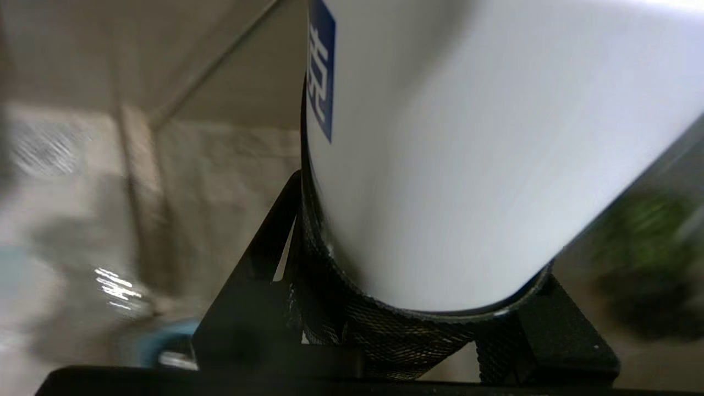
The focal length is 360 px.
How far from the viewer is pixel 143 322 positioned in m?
0.662

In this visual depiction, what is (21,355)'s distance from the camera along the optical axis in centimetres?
54.0

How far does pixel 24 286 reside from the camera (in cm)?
55.0

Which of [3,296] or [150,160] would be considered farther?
[150,160]

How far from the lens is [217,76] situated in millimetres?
566

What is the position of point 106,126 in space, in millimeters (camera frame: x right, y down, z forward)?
(-489, -144, 690)

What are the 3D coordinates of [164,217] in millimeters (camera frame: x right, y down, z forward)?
(-388, 38, 717)

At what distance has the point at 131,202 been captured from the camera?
701 mm

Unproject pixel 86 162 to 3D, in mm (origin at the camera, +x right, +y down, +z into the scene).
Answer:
(-507, -69, 661)

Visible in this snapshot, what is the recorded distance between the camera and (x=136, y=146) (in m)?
0.701

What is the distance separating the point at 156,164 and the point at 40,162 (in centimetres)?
18.1

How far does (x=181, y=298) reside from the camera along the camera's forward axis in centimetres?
69.9

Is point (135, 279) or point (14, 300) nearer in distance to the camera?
point (14, 300)

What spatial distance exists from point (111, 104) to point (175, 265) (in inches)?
12.43

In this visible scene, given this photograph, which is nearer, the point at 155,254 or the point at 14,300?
the point at 14,300

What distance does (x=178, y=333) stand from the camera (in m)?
0.615

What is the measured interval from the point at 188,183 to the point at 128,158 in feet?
0.393

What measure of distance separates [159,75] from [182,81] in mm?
35

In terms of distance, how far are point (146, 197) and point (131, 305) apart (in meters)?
0.208

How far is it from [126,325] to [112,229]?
180 millimetres

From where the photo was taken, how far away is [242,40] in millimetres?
504
